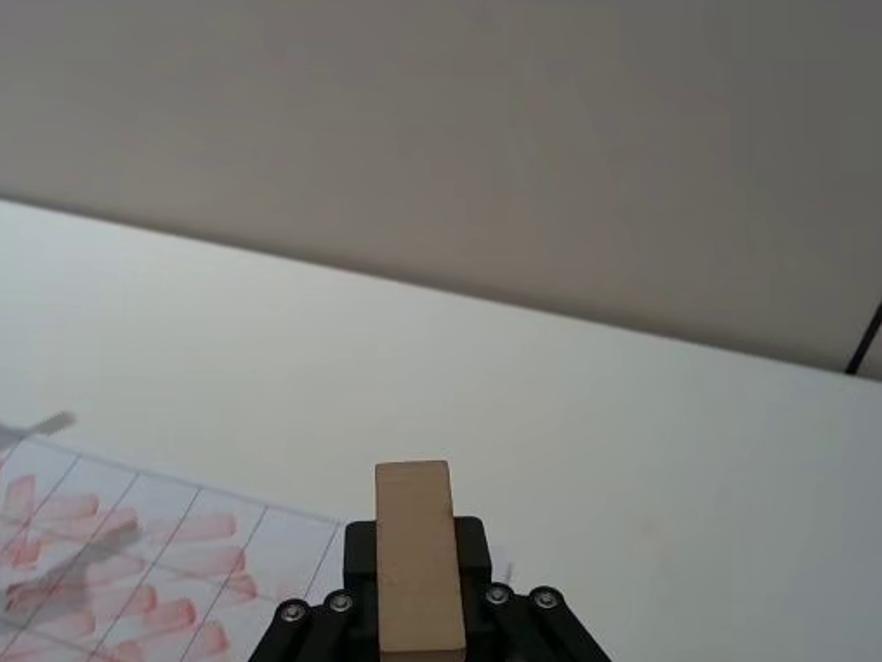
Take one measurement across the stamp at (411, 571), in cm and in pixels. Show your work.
True size ≈ 1.8 cm
Endpoints: (375, 571), (462, 571)
Size in pixels = 462 - 375 = 87 px
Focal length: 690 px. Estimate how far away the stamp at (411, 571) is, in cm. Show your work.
Distance from the camera = focal length × true size / size in pixels = 690 × 1.8 / 87 = 14.3 cm
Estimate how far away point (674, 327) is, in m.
0.376
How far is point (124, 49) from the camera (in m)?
0.404
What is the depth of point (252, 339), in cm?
36.9
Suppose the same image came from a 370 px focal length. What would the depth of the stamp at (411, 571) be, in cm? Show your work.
Distance from the camera = focal length × true size / size in pixels = 370 × 1.8 / 87 = 7.7 cm
